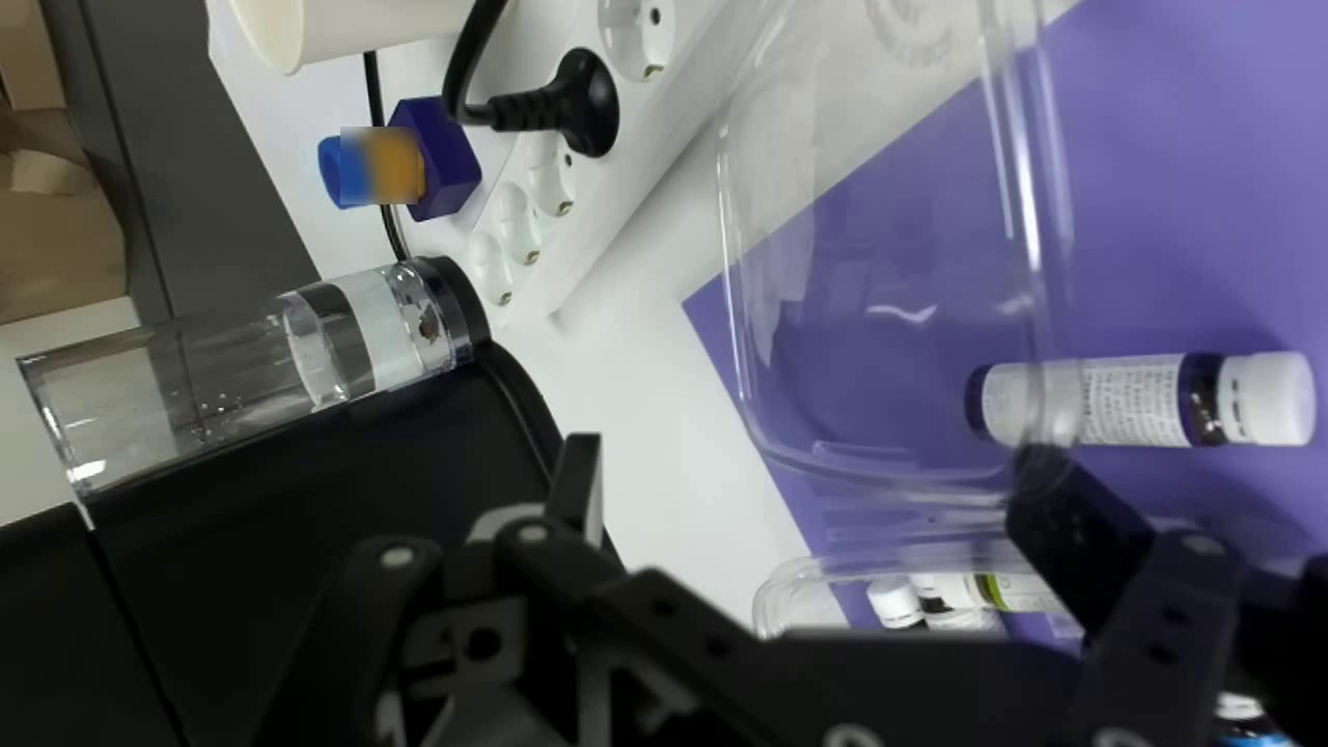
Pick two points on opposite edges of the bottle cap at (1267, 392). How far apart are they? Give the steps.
Actual span: about 2.2 cm
Edges: (1267, 353), (1267, 444)
Span in pixels = 444 - 353 = 91 px
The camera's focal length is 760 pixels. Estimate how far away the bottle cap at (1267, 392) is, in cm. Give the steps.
Depth = focal length * actual span / span in pixels = 760 * 2.2 / 91 = 18.4 cm
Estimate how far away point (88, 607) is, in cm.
36.9
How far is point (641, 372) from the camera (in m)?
0.40
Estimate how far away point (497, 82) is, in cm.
40.3
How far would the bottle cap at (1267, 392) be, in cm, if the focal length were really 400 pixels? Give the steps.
Depth = focal length * actual span / span in pixels = 400 * 2.2 / 91 = 9.7 cm
